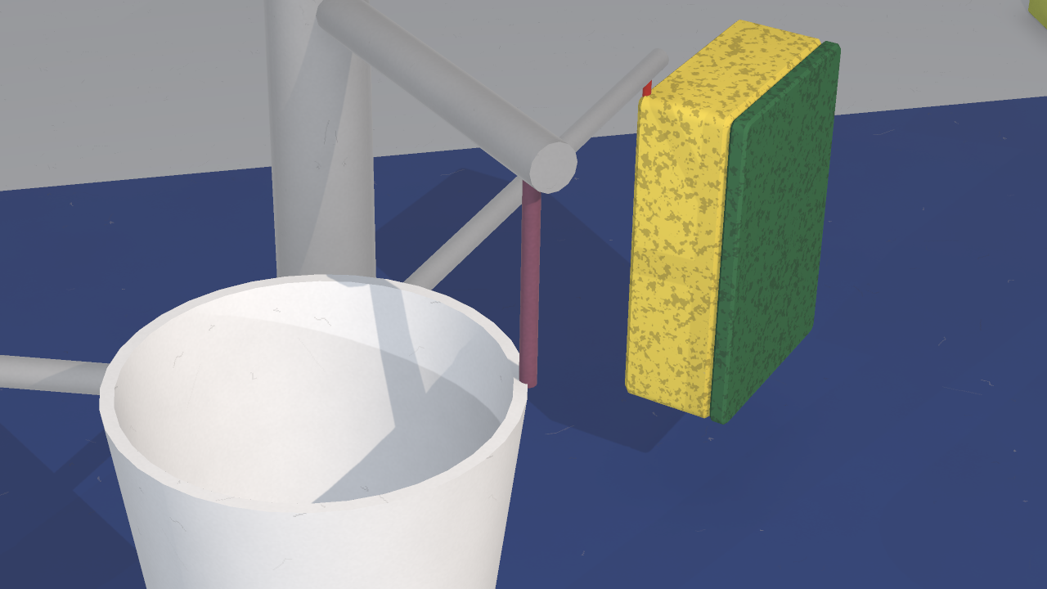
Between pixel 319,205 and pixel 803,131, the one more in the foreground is pixel 319,205.
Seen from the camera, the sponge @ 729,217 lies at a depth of 688 mm.
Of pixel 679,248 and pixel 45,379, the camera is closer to pixel 45,379.
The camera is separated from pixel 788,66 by 708 mm.
